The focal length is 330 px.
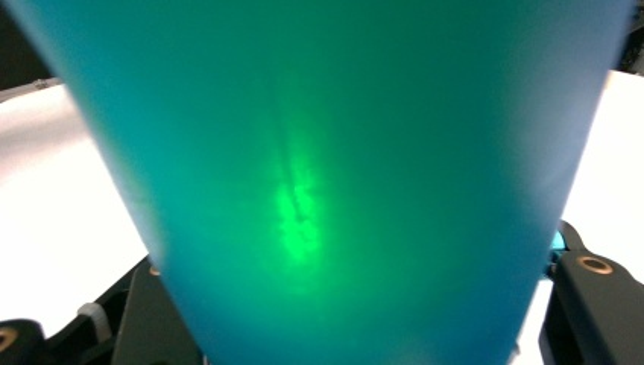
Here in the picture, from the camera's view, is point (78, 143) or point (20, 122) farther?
point (20, 122)

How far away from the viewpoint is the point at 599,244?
15.4 cm

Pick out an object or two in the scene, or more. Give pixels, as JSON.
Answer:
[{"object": "blue bottle wall", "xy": [334, 174]}]

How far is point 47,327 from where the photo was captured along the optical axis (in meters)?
0.155

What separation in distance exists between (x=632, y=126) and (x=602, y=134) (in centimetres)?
2.2

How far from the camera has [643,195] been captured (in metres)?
0.174

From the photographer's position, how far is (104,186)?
244 mm

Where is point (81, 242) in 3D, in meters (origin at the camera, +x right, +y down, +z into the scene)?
(-0.147, 0.037, 0.201)

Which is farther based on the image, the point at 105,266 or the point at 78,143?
the point at 78,143

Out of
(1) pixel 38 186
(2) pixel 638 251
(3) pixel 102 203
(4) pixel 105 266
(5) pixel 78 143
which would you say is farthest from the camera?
(5) pixel 78 143

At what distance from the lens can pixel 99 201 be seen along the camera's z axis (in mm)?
230

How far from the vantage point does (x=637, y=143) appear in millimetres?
206

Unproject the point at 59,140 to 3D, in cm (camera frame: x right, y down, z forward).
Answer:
(-24.9, -3.9, 31.2)

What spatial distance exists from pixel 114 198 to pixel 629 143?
34.2 centimetres

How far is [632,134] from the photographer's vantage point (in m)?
0.214

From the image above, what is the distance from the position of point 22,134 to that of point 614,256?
1.591 feet

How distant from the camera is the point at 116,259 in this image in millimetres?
186

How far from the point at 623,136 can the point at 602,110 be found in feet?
0.120
